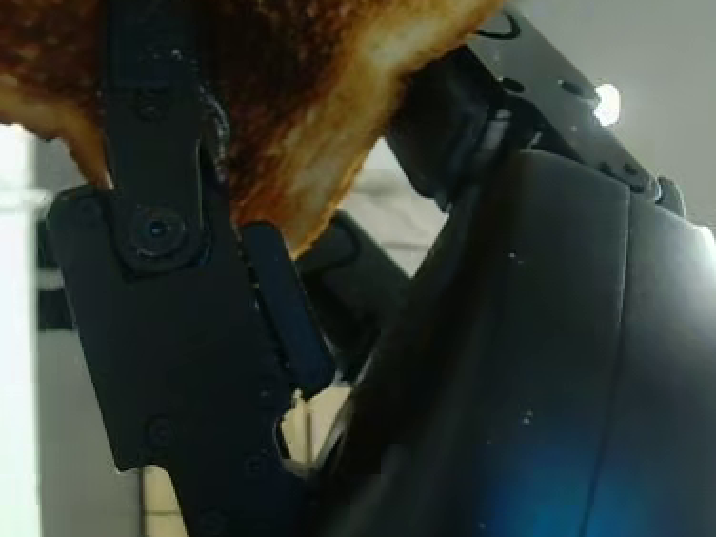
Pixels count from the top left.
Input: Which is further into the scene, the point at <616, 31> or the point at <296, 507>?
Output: I think the point at <616, 31>.
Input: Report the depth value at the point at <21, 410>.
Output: That's 477 millimeters.
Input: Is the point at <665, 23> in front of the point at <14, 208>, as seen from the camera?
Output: no
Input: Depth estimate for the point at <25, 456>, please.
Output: The camera is 485 millimeters from the point at <25, 456>.
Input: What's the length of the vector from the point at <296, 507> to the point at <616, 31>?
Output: Roughly 4372 millimeters.
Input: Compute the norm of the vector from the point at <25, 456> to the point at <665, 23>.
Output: Somewhere around 4031 millimeters.
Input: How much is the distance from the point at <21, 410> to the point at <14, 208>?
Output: roughly 173 millimeters
